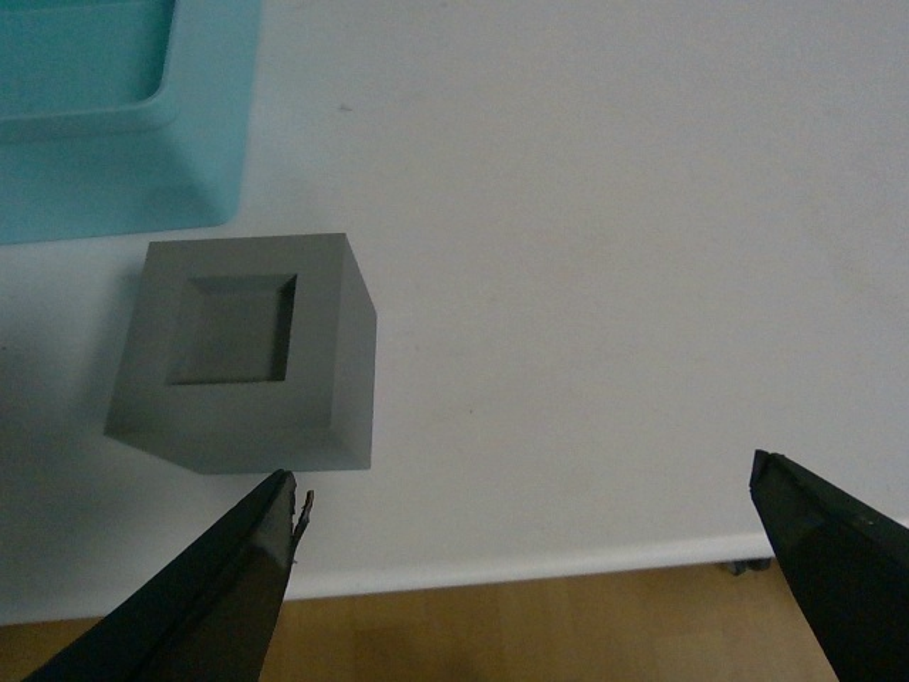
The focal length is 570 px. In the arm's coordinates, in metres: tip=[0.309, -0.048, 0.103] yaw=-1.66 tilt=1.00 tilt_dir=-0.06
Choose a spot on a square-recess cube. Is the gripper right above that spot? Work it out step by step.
Square-recess cube: pixel (249, 354)
Spot straight below the gripper: (489, 578)
Offset right in the image: about -0.103 m
Offset up in the image: about 0.082 m
Image right, in the arm's axes = (cos(yaw), sin(yaw)) = (cos(-1.66), sin(-1.66)) = (-0.089, -0.996)
Image up, in the arm's axes = (-sin(yaw), cos(yaw)) = (0.996, -0.089)
Move = offset right * image right + offset up * image up = -0.103 * (-0.089, -0.996) + 0.082 * (0.996, -0.089) = (0.091, 0.095) m
Target = tip + move = (0.309, -0.048) + (0.091, 0.095) = (0.400, 0.047) m
Distance to move = sqrt(0.091^2 + 0.095^2) = 0.132 m
Lined up (within 0.02 m)? 0.132 >= 0.02, so no
